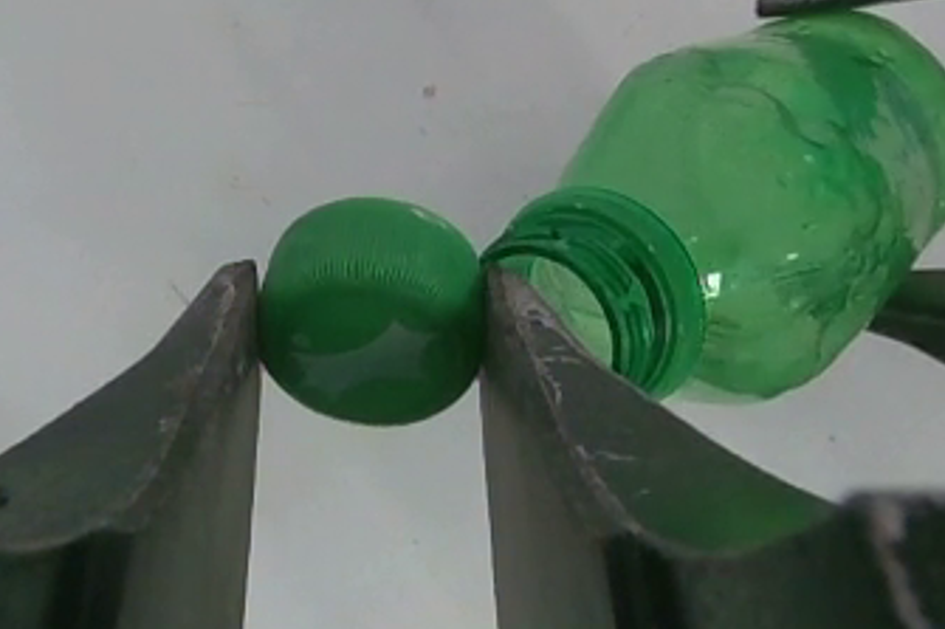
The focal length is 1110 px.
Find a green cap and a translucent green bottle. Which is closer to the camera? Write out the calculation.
Green cap: pixel (370, 289), depth ≈ 13.5 cm
Translucent green bottle: pixel (760, 184), depth ≈ 16.6 cm
Comparison: 13.5 < 16.6
Closer to the camera: green cap
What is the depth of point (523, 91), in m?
0.373
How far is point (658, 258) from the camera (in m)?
0.154
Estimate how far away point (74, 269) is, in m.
0.341
